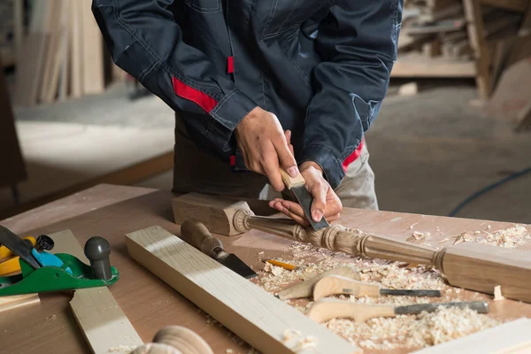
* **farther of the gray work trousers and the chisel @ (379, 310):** The gray work trousers.
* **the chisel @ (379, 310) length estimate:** 25 cm.
